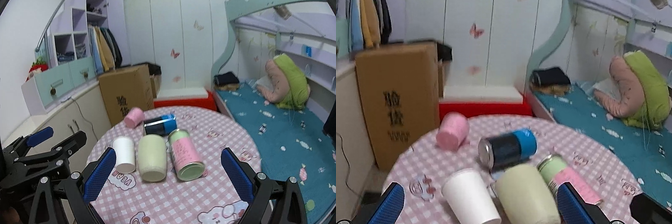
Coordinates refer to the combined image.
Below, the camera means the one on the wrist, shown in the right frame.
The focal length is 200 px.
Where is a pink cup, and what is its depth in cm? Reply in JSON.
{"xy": [451, 132], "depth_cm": 43.5}
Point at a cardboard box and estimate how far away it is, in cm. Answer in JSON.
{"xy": [397, 101], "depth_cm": 106.6}
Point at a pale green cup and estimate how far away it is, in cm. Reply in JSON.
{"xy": [528, 202], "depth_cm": 25.9}
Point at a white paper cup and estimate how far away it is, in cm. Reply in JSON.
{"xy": [470, 207], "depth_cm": 26.5}
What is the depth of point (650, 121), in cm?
112.6
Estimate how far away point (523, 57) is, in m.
1.728
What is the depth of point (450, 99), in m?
1.500
